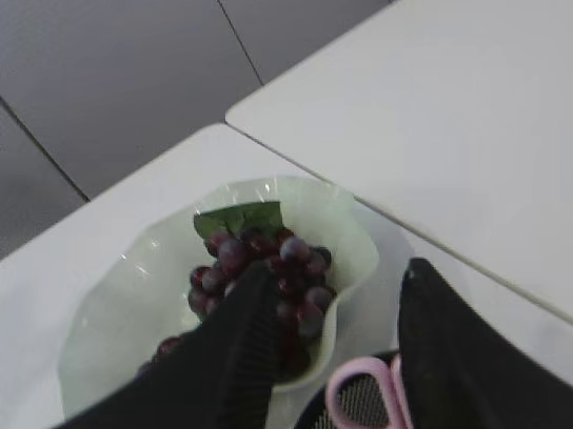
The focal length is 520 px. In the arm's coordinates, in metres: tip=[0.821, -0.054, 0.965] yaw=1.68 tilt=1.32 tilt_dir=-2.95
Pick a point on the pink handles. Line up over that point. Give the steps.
Pink handles: at (362, 396)
Going straight down, the gripper lands at: (405, 415)
Offset right in the image ≈ -0.017 m
Offset up in the image ≈ 0.014 m
Image right, in the arm's axes = (cos(yaw), sin(yaw)) = (cos(1.68), sin(1.68)) = (-0.109, 0.994)
Image up, in the arm's axes = (-sin(yaw), cos(yaw)) = (-0.994, -0.109)
Move = offset right · image right + offset up · image up = -0.017 · (-0.109, 0.994) + 0.014 · (-0.994, -0.109) = (-0.012, -0.018) m
New position = tip + move = (0.821, -0.054) + (-0.012, -0.018) = (0.809, -0.072) m
Length of the move = √((-0.012)² + (-0.018)²) = 0.022 m
Lined up before the move (within 0.02 m)? 0.022 ≥ 0.02, so no
